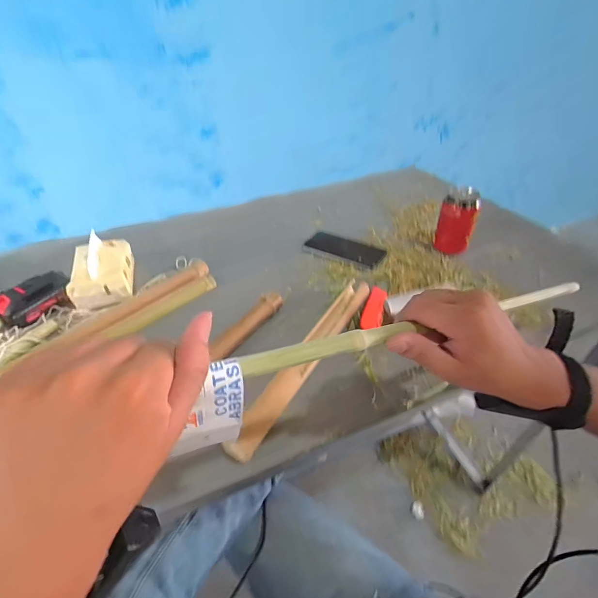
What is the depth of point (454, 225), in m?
0.613
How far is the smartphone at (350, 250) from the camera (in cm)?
68.7
